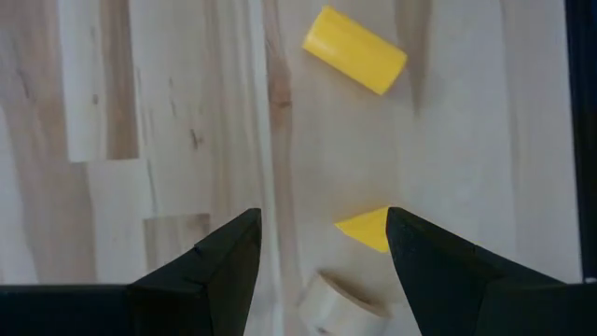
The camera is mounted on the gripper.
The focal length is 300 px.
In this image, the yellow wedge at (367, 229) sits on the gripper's right.
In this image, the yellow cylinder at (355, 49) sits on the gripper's right.
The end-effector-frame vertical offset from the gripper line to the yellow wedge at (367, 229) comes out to 5 cm down.
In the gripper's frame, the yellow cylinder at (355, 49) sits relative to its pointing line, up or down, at 6 cm up.
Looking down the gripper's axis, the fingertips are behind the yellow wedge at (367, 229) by 8 cm.
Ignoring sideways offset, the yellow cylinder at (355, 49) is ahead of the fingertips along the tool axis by 10 cm.
